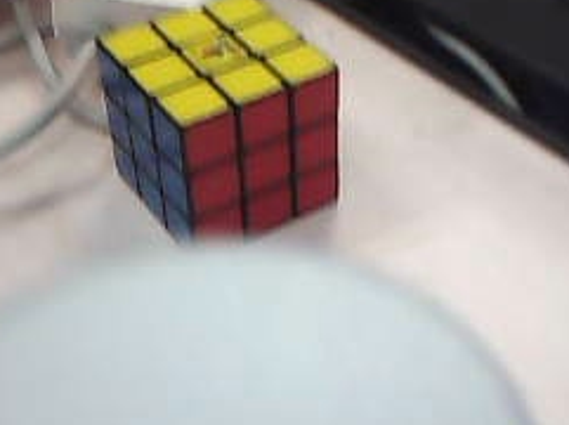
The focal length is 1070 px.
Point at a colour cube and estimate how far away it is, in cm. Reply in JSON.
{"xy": [223, 97], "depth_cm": 32.4}
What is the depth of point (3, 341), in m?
0.066
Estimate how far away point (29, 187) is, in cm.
37.8
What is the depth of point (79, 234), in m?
0.360
